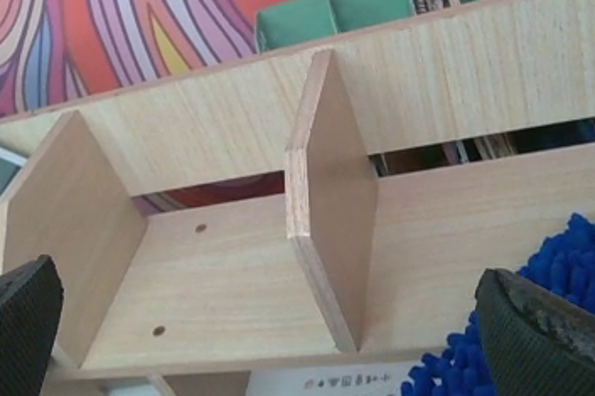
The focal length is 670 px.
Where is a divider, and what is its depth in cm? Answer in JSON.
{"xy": [331, 181], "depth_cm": 35.1}
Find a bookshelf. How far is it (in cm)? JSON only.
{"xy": [346, 268], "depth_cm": 35.3}
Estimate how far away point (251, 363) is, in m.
0.38
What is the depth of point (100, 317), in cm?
45.0
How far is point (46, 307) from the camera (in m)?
0.14
